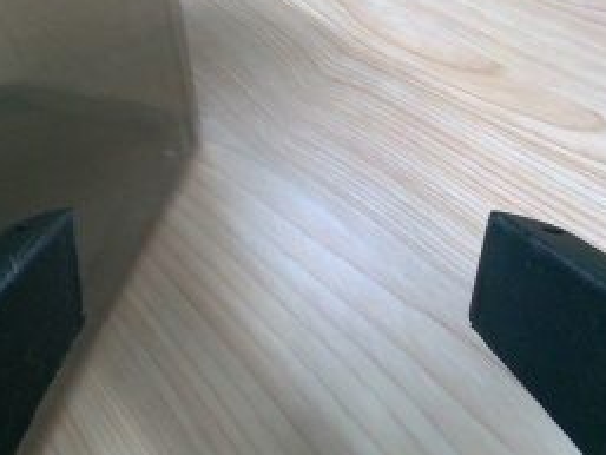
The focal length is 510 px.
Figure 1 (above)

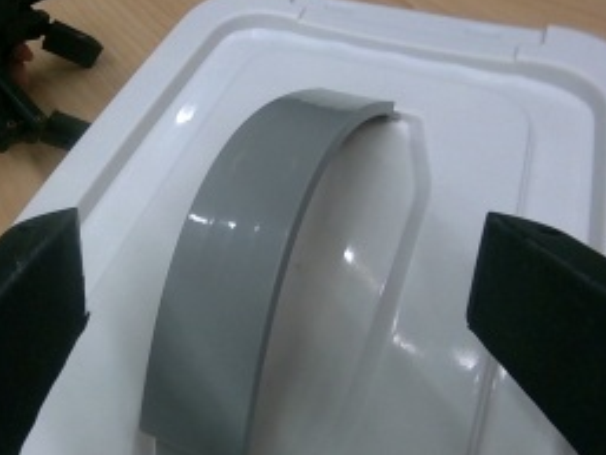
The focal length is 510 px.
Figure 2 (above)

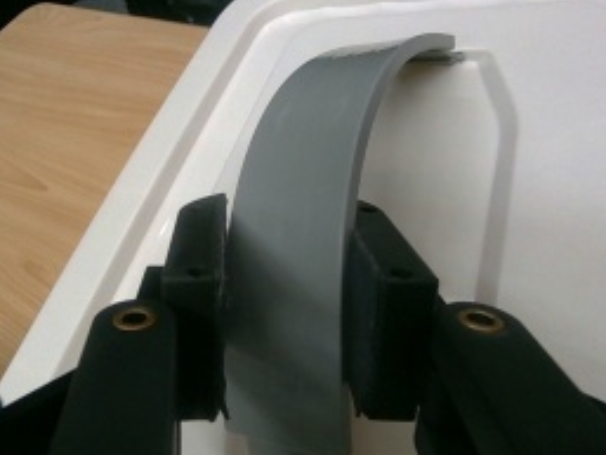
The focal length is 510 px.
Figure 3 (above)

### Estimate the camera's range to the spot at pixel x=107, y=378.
2.3 inches

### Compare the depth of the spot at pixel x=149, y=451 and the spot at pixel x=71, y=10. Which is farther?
The spot at pixel x=71, y=10

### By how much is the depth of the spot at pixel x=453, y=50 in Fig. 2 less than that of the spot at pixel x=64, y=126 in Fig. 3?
7.4 inches

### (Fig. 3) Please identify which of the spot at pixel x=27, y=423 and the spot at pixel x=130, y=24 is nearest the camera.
The spot at pixel x=27, y=423

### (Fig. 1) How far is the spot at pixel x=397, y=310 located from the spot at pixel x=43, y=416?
4.3 inches

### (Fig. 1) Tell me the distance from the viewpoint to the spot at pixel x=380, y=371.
5.9 inches

